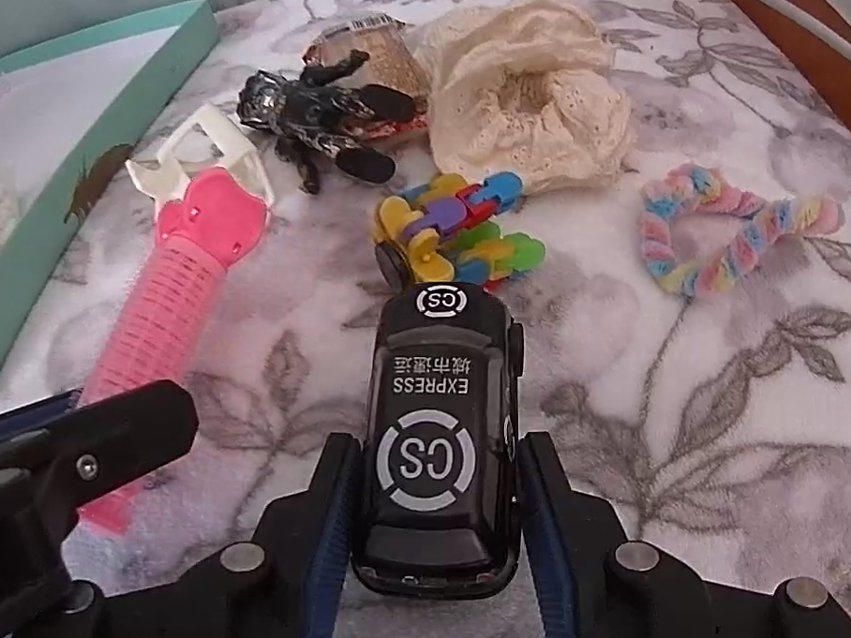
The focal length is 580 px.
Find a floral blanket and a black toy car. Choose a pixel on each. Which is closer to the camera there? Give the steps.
Floral blanket: pixel (808, 422), depth ≈ 13.5 cm
Black toy car: pixel (439, 514), depth ≈ 9.2 cm
Compare the depths: 9.2 < 13.5
Closer to the camera: black toy car
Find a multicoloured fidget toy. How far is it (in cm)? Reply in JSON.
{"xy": [433, 231], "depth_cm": 15.3}
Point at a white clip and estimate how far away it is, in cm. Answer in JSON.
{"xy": [163, 181], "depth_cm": 20.5}
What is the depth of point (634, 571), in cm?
7.3
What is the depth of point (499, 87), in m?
0.210
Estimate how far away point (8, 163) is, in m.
0.283
